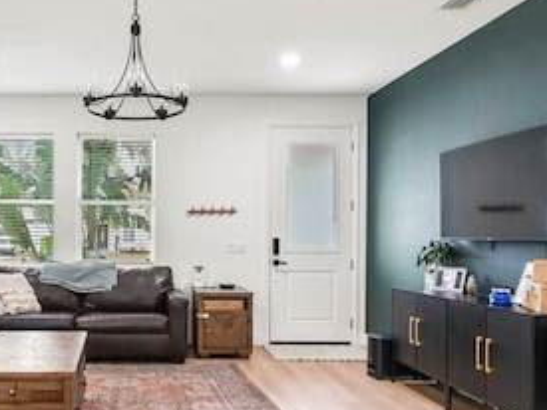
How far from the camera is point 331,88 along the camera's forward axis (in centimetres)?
655

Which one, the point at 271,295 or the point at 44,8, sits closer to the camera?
the point at 44,8

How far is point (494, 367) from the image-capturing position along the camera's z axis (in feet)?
12.5

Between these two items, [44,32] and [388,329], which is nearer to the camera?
[44,32]

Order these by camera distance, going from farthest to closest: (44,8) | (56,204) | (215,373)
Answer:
(56,204)
(215,373)
(44,8)

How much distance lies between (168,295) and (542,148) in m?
3.26

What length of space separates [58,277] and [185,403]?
219 cm

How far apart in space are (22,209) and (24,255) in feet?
1.62

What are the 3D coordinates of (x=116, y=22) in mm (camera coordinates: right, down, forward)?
(-1110, -1277, 4188)

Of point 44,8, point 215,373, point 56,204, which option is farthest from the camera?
point 56,204

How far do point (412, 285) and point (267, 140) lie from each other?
213cm

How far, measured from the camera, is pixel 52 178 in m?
6.17

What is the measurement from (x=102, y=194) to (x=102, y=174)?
0.71ft

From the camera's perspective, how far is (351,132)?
6.94 m

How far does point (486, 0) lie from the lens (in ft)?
14.2

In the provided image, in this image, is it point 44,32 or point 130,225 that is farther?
point 130,225

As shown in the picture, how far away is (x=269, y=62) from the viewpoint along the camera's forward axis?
5436 millimetres

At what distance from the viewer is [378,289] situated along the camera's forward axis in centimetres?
655

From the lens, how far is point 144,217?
21.0 ft

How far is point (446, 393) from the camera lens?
433 centimetres

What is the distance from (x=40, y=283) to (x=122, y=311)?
2.79 feet

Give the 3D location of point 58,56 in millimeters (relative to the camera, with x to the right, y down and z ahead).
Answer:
(-1789, -1241, 4860)

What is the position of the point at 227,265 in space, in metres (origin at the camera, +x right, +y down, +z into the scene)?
(-0.52, 0.66, 6.55)
